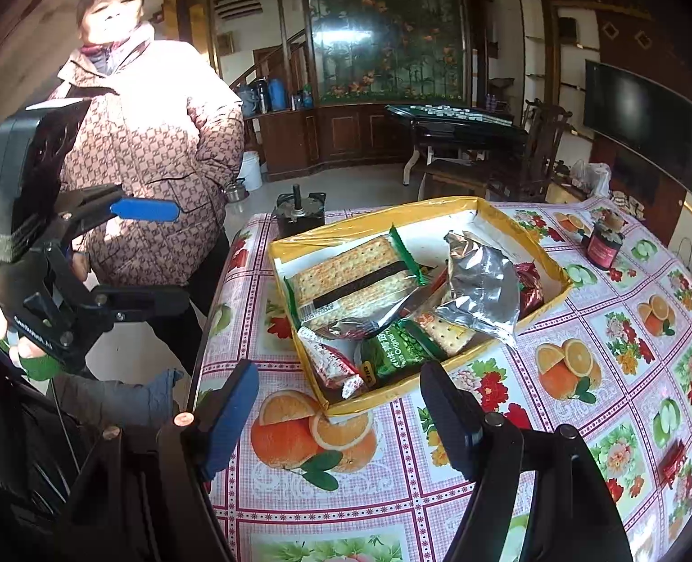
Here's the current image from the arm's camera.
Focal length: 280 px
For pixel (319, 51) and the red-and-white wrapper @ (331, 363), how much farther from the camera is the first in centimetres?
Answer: 191.6cm.
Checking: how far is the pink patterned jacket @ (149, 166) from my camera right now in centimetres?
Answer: Approximately 39.4cm.
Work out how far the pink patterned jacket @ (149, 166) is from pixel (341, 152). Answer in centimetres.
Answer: About 261.9cm, straight-line.
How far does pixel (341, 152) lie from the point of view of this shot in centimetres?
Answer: That's 272.6cm.
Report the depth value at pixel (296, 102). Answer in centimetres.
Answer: Roughly 232.7cm from the viewpoint.
